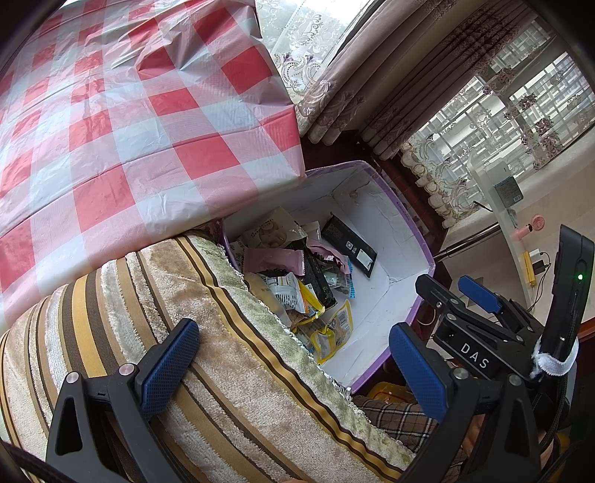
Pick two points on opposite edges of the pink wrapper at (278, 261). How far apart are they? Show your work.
True span ≈ 8.2 cm
Endpoints: (244, 260), (304, 262)
Span in the image = sqrt((304 - 244)^2 + (262 - 260)^2) = 60 px
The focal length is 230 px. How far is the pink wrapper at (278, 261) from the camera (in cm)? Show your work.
Depth = focal length * true span / span in the image = 230 * 8.2 / 60 = 31.4 cm
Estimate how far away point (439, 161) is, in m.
1.309
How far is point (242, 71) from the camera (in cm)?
22.3
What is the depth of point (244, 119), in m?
0.242
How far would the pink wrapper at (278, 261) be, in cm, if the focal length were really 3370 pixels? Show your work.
Depth = focal length * true span / span in the image = 3370 * 8.2 / 60 = 460.6 cm
